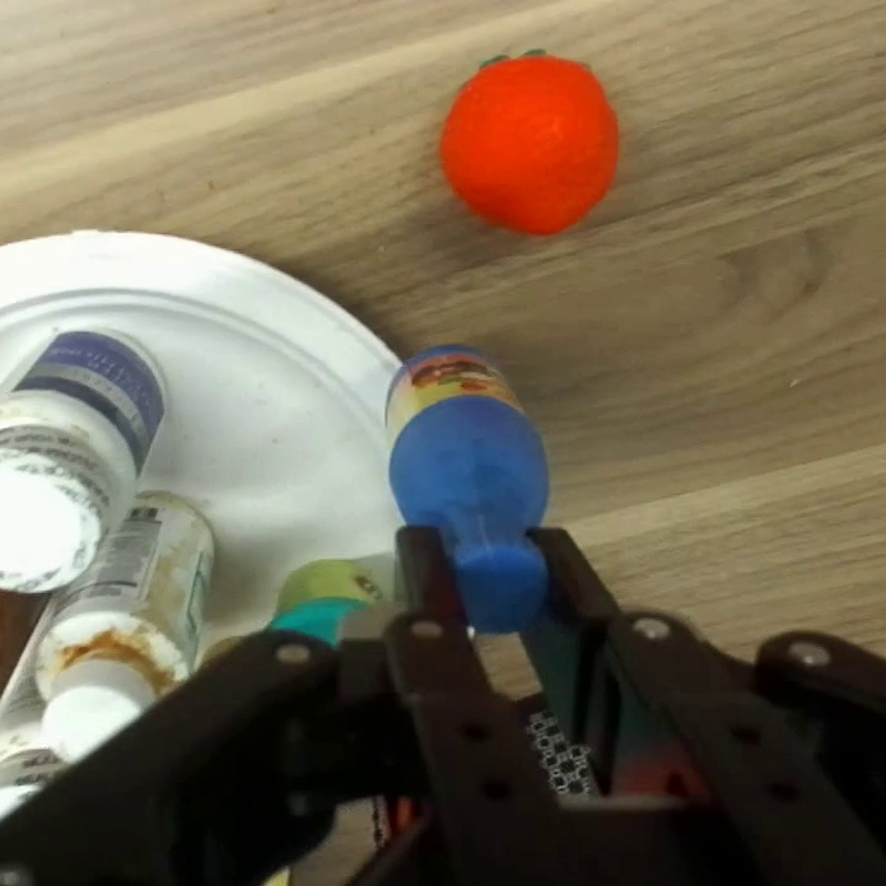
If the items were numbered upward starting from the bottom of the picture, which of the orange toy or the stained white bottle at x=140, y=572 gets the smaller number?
The stained white bottle

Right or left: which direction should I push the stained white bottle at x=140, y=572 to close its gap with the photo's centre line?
Right

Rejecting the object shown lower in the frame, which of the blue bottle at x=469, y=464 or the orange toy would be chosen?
The orange toy

